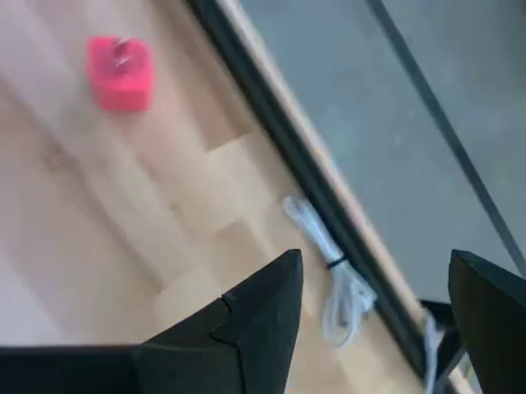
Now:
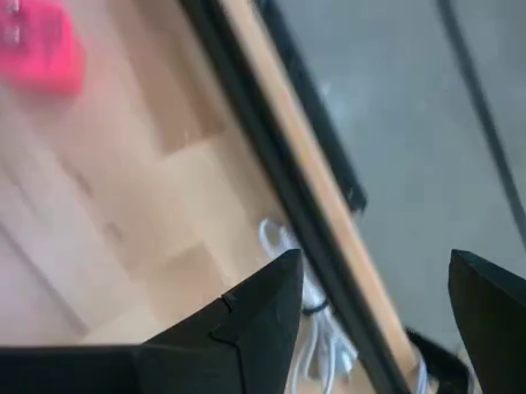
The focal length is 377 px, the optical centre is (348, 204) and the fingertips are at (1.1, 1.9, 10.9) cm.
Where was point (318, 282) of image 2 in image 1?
[334, 243]
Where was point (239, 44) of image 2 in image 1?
[257, 68]
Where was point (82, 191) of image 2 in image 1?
[152, 180]
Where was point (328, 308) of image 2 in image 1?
[345, 261]
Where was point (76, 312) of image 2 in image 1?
[154, 271]
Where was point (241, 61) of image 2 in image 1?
[259, 79]
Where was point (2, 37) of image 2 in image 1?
[109, 64]
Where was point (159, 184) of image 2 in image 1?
[206, 173]
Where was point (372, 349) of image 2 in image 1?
[386, 299]
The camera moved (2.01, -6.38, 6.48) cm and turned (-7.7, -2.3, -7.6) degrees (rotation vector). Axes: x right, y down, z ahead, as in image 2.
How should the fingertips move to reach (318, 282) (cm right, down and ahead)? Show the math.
Match in image 1: (334, 243)
Lens distortion: small
Corrected for the turn = (334, 243) rotated by (7.7, 2.3, 7.6) degrees = (347, 191)
Shift in y = 191 - 282 = -91 px
Pixels from centre = 191 - 204 = -13 px
Depth = (focal length × move down - pixels from centre × move ahead) / shift = (377 × (-6.38) - (-13) × 6.48) / (-91) = (-2405.26 - (-84.24)) / (-91) = -2321.02 / (-91) = 25.5 cm
Right of the camera = (x - centre x) × depth / focal length = (318 - 348) × 25.5 / 377 = -2.0 cm
Down from the camera = (y - centre y) × depth / focal length = (282 - 204) × 25.5 / 377 = 5.3 cm
Offset = (right, down, depth) - fingertips = (-2.0, 5.3, 25.5) - (1.1, 1.9, 10.9) = (-3.1, 3.4, 14.6) cm
Between the fingers? no
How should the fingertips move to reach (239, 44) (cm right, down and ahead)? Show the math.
Match in image 1: (257, 68)
Lens distortion: small
Corrected for the turn = (257, 68) rotated by (7.7, 2.3, 7.6) degrees = (291, -2)
Shift in x = 291 - 239 = 52 px
Pixels from centre = 291 - 348 = -57 px
Depth = (focal length × move right - pixels from centre × move ahead) / shift = (377 × 2.01 - (-57) × 6.48) / 52 = (757.77 - (-369.36)) / 52 = 1127.13 / 52 = 21.7 cm
Right of the camera = (x - centre x) × depth / focal length = (239 - 348) × 21.7 / 377 = -6.3 cm
Down from the camera = (y - centre y) × depth / focal length = (44 - 204) × 21.7 / 377 = -9.2 cm
Offset = (right, down, depth) - fingertips = (-6.3, -9.2, 21.7) - (1.1, 1.9, 10.9) = (-7.4, -11.1, 10.8) cm
Between the fingers? no
